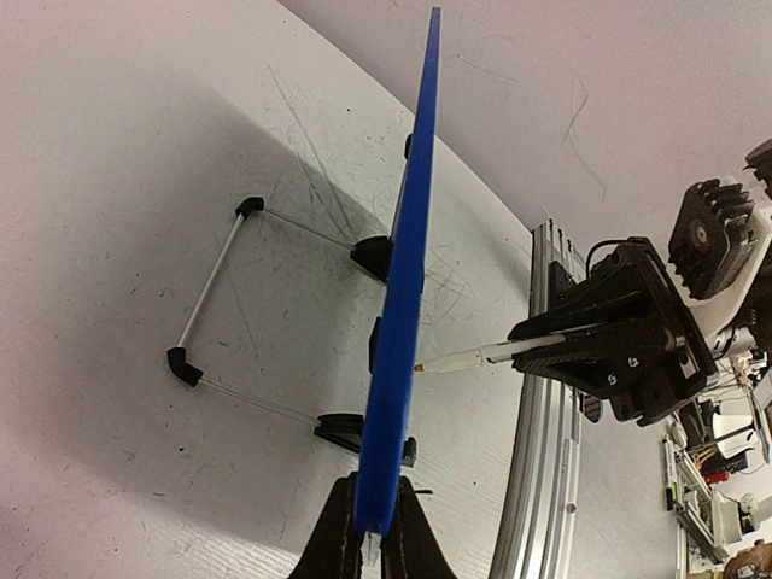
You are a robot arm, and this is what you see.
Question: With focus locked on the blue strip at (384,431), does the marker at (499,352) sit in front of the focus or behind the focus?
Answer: behind the focus

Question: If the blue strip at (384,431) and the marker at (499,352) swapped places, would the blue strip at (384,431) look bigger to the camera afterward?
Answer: no

